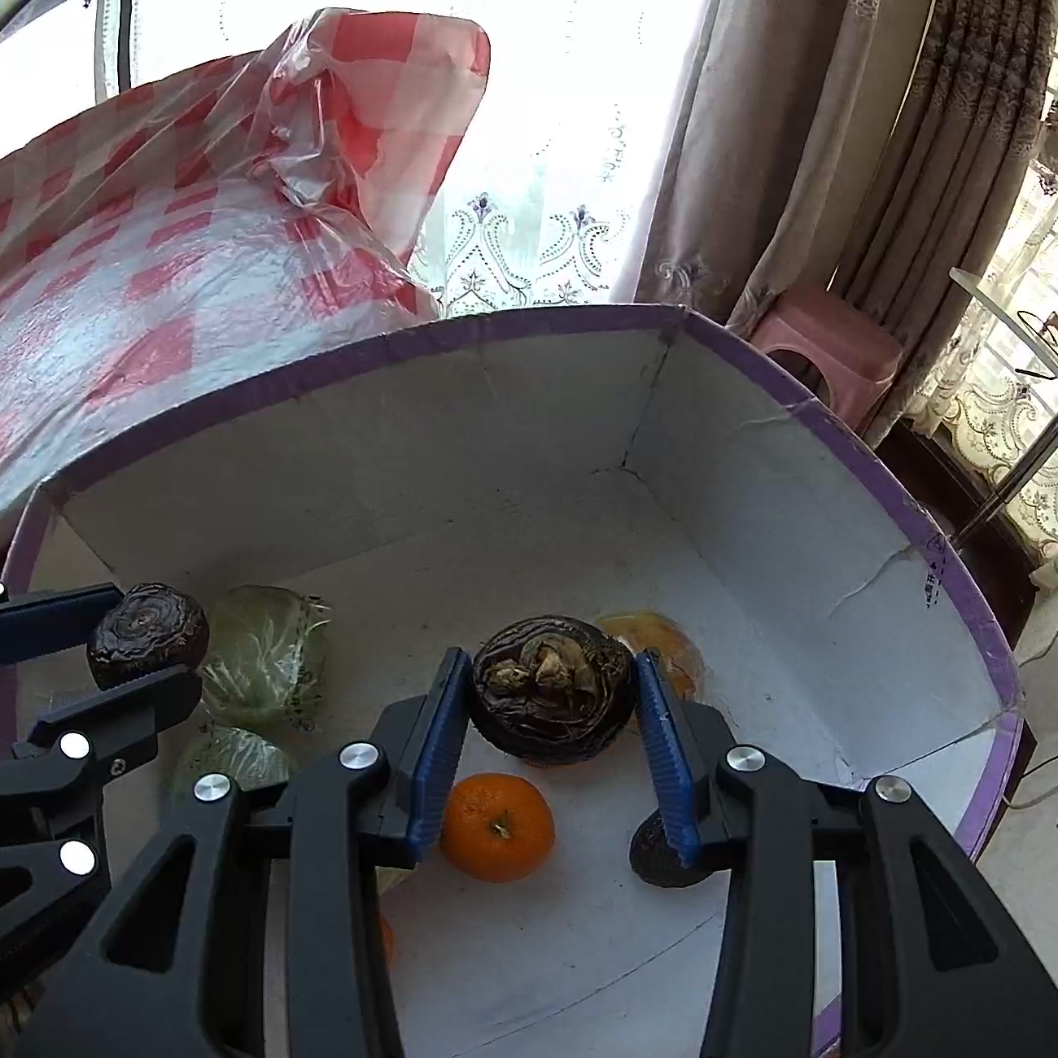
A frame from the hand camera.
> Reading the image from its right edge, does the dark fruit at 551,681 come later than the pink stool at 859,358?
Yes.
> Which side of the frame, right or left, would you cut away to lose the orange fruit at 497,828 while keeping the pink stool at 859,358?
Left.
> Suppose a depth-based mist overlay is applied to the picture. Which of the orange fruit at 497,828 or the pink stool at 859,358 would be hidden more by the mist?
The pink stool.
